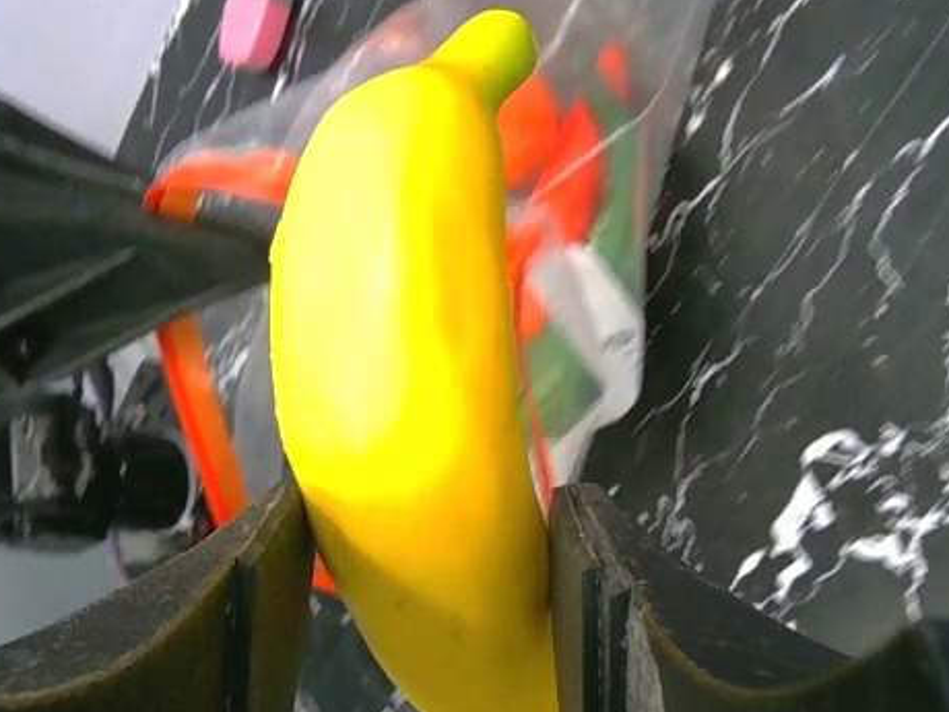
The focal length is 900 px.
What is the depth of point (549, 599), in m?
0.143
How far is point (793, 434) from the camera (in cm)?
33.3
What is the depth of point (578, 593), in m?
0.117
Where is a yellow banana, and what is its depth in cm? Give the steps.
Pixel: (388, 252)
Opposite edges: (278, 418), (519, 408)
Apparent span = √((519 − 278)² + (418 − 408)²) = 241 px
Real span ≈ 3.5 cm
Distance from the camera = focal length × real span ÷ apparent span = 900 × 3.5 ÷ 241 = 13.1 cm
